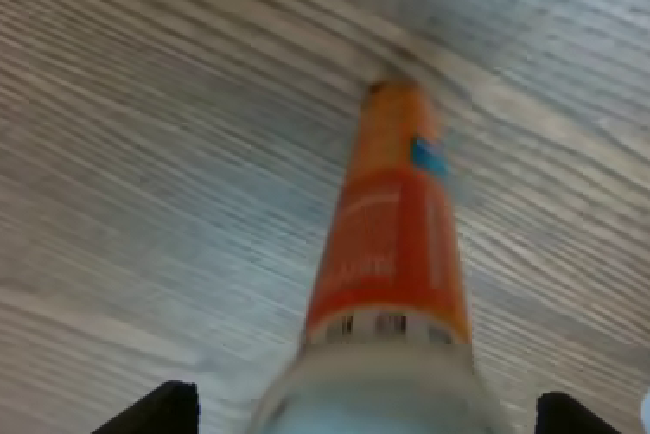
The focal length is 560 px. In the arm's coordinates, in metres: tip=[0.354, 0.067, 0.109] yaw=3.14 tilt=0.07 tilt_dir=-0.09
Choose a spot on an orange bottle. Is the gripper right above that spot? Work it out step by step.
Orange bottle: at (388, 248)
Spot straight below the gripper: (386, 167)
Error right in the picture ≈ 0.004 m
Error up in the picture ≈ 0.026 m (measured parallel to the ground, though from here the point appears below the landing spot)
Picture right, in the arm's axes = (cos(yaw), sin(yaw)) = (cos(3.14), sin(3.14)) = (-1.000, 0.002)
Picture up, in the arm's axes = (-sin(yaw), cos(yaw)) = (-0.002, -1.000)
Move = error right × picture right + error up × picture up = 0.004 × (-1.000, 0.002) + 0.026 × (-0.002, -1.000) = (-0.004, -0.026) m
Target = tip + move = (0.354, 0.067) + (-0.004, -0.026) = (0.350, 0.041) m
Distance to move = √((-0.004)² + (-0.026)²) = 0.026 m
Lined up (within 0.02 m)? 0.026 ≥ 0.02, so no
